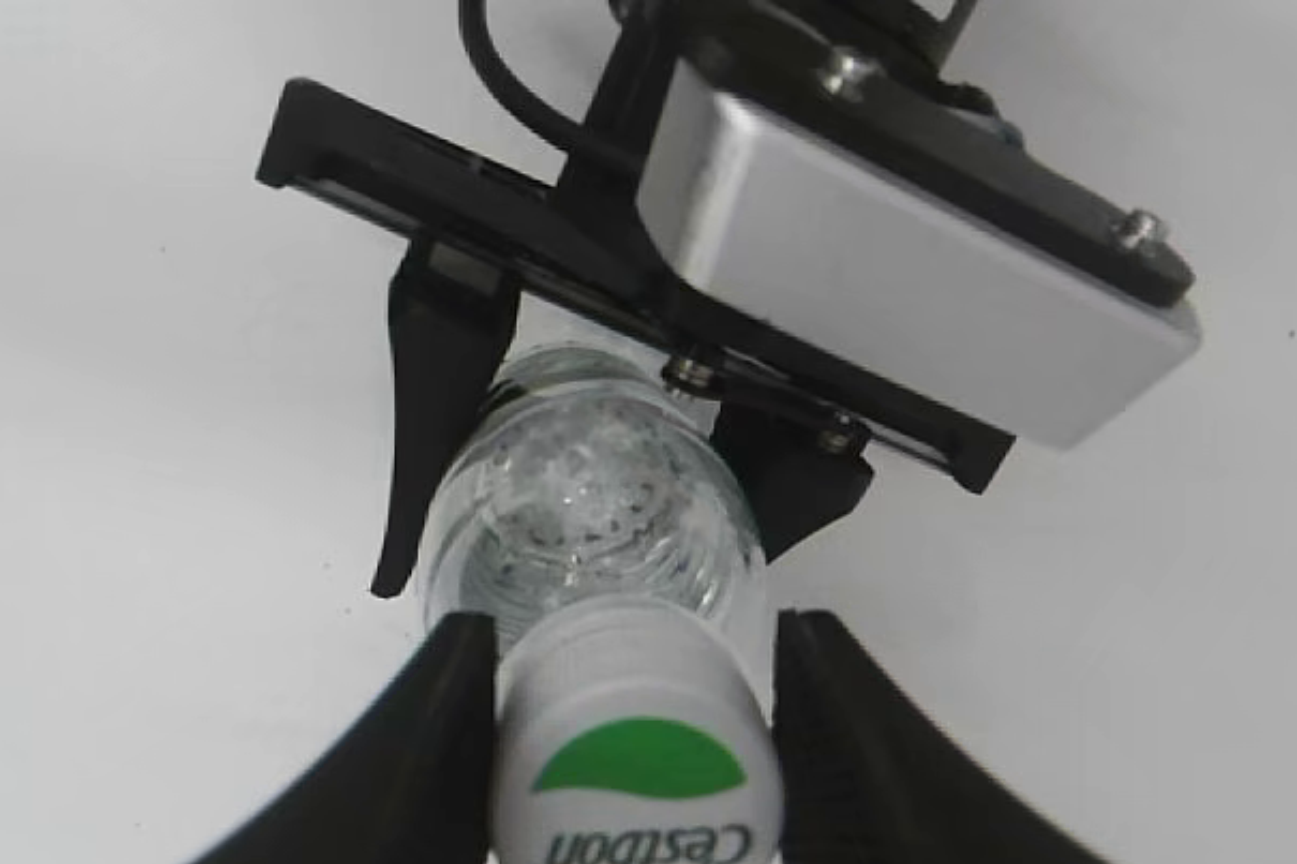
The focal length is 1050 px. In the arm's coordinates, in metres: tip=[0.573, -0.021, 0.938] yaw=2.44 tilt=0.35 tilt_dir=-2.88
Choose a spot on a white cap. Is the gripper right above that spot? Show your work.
White cap: at (637, 805)
Going straight down, the gripper lands at: (640, 695)
Gap right in the image ≈ -0.005 m
Gap up in the image ≈ -0.003 m
Image right, in the arm's axes = (cos(yaw), sin(yaw)) = (cos(2.44), sin(2.44)) = (-0.764, 0.645)
Image up, in the arm's axes = (-sin(yaw), cos(yaw)) = (-0.645, -0.764)
Move = gap right × image right + gap up × image up = -0.005 × (-0.764, 0.645) + (-0.003) × (-0.645, -0.764) = (0.006, -0.001) m
New position = tip + move = (0.573, -0.021) + (0.006, -0.001) = (0.579, -0.022) m
Distance to move = √(0.006² + (-0.001)²) = 0.006 m
Lined up (within 0.02 m)? 0.006 < 0.02, so yes
